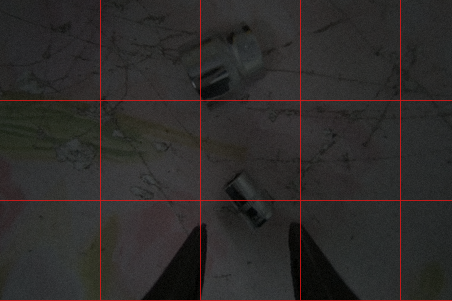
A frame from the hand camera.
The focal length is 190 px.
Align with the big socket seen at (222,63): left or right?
left
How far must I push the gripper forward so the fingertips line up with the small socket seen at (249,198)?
9 mm
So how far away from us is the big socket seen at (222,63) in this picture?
81 mm
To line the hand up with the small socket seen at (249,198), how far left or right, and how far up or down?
right 1 mm / up 14 mm
